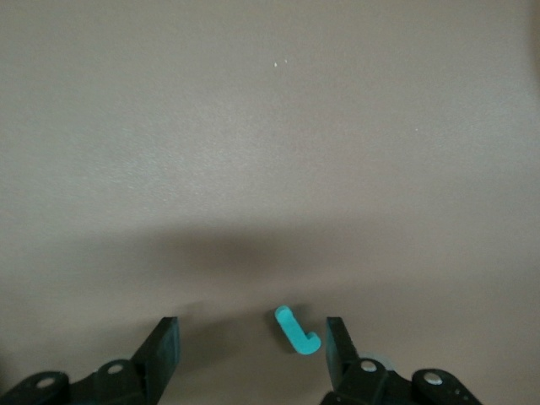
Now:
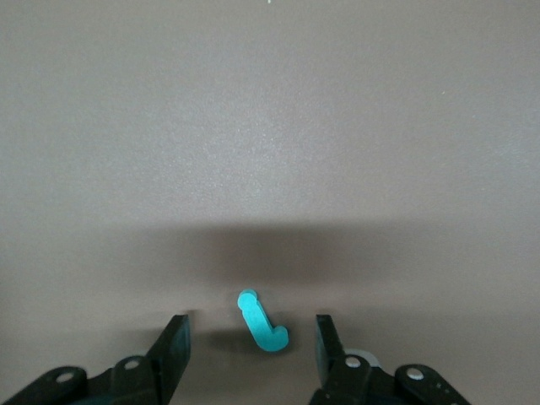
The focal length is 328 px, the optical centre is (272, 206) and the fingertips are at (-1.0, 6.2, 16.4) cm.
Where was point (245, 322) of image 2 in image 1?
[283, 331]
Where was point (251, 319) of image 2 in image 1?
[287, 328]
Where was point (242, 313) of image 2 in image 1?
[279, 323]
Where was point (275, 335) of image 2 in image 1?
[309, 340]
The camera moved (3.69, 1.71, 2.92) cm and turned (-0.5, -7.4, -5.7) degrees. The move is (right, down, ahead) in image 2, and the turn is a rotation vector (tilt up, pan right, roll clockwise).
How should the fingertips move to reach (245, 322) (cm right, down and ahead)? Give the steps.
In image 1: (283, 331)
Lens distortion: small
Without the rotation = (283, 331) rotated by (0.5, 7.4, 5.7) degrees = (313, 332)
Disparity in x = 313 - 245 = 68 px
Pixels from centre = 313 - 272 = 41 px
Depth = (focal length * move right - pixels from centre * move ahead) / disparity = (328 * 3.69 - 41 * 2.92) / 68 = (1210.32 - 119.72) / 68 = 1090.6 / 68 = 16.0 cm
Right of the camera = (x - centre x) * depth / focal length = (245 - 272) * 16.0 / 328 = -1.3 cm
Down from the camera = (y - centre y) * depth / focal length = (322 - 206) * 16.0 / 328 = 5.7 cm
Offset = (right, down, depth) - fingertips = (-1.3, 5.7, 16.0) - (-1.0, 6.2, 16.4) = (-0.3, -0.5, -0.4) cm
Between the fingers? yes
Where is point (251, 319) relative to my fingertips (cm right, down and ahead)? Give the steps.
In image 1: (287, 328)
Lens distortion: small
Without the rotation = (287, 328) rotated by (0.5, 7.4, 5.7) degrees = (317, 329)
Disparity in x = 317 - 251 = 66 px
Pixels from centre = 317 - 272 = 45 px
Depth = (focal length * move right - pixels from centre * move ahead) / disparity = (328 * 3.69 - 45 * 2.92) / 66 = (1210.32 - 131.4) / 66 = 1078.92 / 66 = 16.3 cm
Right of the camera = (x - centre x) * depth / focal length = (251 - 272) * 16.3 / 328 = -1.0 cm
Down from the camera = (y - centre y) * depth / focal length = (319 - 206) * 16.3 / 328 = 5.6 cm
Offset = (right, down, depth) - fingertips = (-1.0, 5.6, 16.3) - (-1.0, 6.2, 16.4) = (0.0, -0.6, -0.1) cm
Between the fingers? yes
